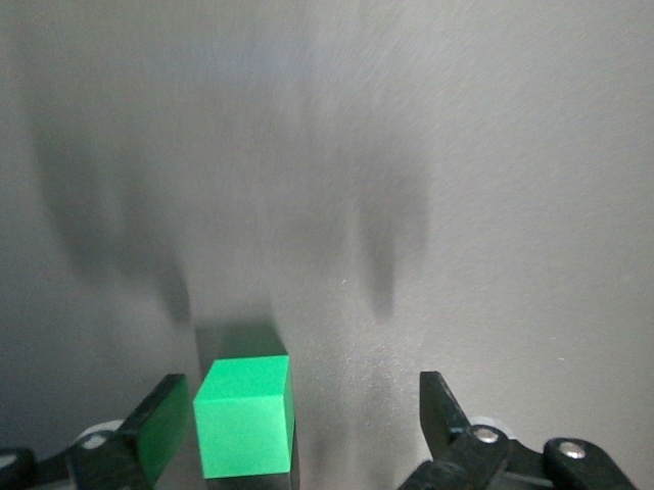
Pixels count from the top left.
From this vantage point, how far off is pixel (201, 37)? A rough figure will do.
0.15 m
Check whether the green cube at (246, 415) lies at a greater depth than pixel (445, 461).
yes
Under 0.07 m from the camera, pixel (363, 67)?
no
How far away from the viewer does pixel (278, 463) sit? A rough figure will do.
0.15 m
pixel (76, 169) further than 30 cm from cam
no
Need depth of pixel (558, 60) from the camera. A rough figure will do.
0.16 m
